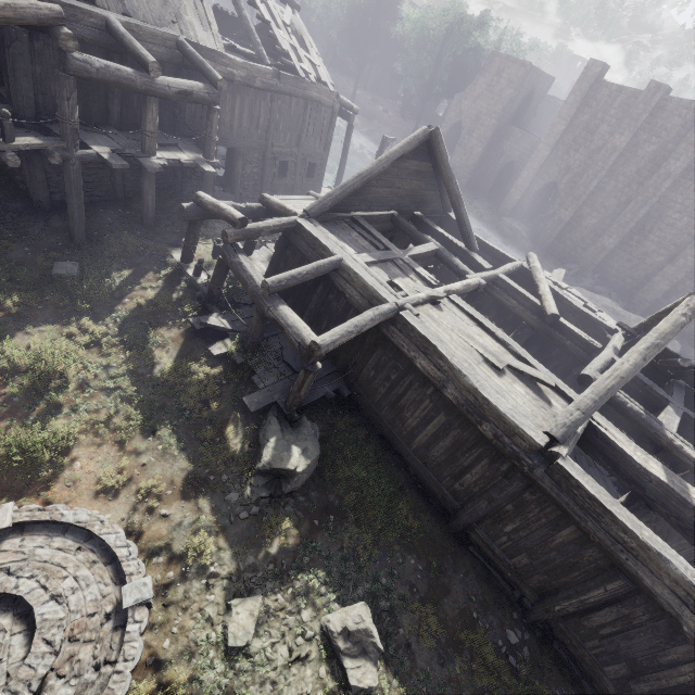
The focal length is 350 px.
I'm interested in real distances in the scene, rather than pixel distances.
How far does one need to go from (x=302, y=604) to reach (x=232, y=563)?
1600 mm

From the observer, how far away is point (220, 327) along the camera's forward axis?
10.3 metres

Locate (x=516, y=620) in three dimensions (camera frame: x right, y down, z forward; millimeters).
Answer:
(3937, 6367, 8102)

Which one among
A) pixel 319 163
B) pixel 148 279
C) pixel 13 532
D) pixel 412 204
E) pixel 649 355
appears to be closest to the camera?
pixel 13 532

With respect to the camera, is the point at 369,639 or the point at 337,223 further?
the point at 337,223

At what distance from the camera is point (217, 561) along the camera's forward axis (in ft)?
22.7

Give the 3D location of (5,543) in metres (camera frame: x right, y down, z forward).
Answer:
(-5.70, 3.27, 5.80)

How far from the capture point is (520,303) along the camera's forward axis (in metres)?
12.9

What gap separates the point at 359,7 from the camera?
3850cm

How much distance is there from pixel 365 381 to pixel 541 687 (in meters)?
7.58

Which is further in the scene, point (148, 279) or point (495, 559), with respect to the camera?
point (148, 279)

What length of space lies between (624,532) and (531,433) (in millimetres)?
2221

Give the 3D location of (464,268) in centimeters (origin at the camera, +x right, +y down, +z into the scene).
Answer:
(415, -280, 1237)

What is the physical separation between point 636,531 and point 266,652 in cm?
706

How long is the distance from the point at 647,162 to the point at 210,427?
34.8 m

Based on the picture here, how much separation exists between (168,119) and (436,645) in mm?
18435

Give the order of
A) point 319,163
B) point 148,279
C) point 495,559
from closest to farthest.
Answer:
point 495,559 → point 148,279 → point 319,163

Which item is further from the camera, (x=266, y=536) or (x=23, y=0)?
(x=23, y=0)

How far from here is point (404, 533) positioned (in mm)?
8461

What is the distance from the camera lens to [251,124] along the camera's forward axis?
53.6 feet

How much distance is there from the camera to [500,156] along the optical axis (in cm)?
3462

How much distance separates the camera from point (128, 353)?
929 centimetres

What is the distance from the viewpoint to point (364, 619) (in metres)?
6.65
